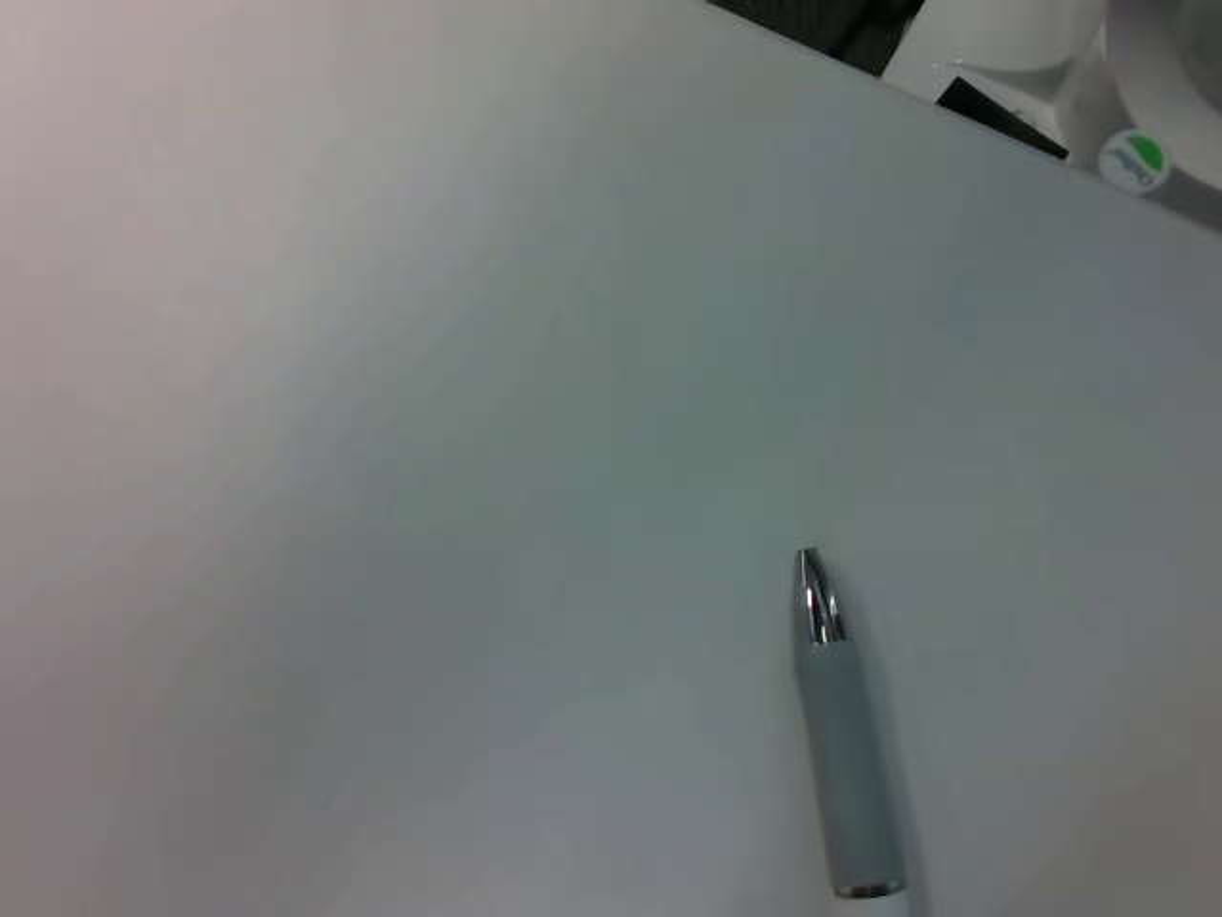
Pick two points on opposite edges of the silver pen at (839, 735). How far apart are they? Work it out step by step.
Real size ≈ 1.1 cm
Edge pixels: (807, 741), (875, 730)
Size in the image = sqrt((875 - 807)^2 + (741 - 730)^2) = 69 px
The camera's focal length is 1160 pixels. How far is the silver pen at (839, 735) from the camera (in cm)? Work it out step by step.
Distance from the camera = focal length * real size / size in the image = 1160 * 1.1 / 69 = 18.5 cm
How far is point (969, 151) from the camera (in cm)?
20.9
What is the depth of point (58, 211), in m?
0.246
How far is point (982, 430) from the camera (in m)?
0.202
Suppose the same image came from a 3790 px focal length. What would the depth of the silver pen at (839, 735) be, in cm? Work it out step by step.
Distance from the camera = focal length * real size / size in the image = 3790 * 1.1 / 69 = 60.4 cm
